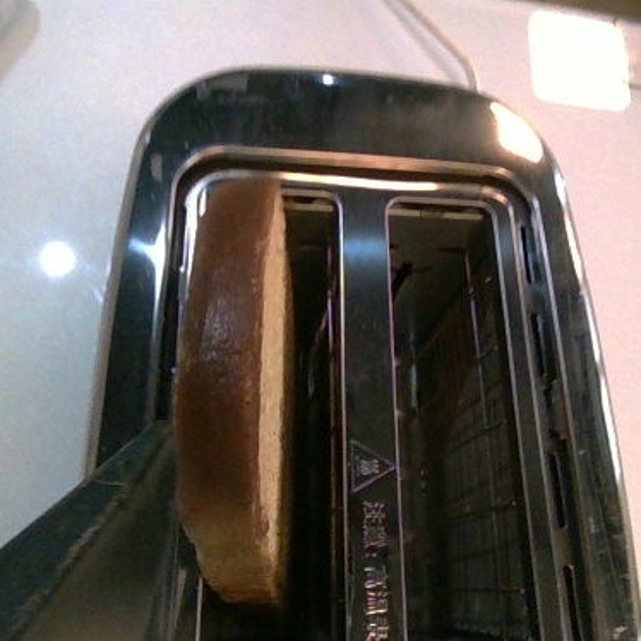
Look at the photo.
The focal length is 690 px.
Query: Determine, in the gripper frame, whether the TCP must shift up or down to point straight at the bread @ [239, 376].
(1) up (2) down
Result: 2
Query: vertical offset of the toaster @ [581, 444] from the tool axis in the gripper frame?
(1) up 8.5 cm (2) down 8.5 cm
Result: 2
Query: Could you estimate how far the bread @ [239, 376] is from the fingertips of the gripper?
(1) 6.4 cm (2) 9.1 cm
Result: 1
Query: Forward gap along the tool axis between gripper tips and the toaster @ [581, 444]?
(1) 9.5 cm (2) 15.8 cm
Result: 1
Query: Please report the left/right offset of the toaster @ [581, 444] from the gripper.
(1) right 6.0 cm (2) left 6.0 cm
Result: 1
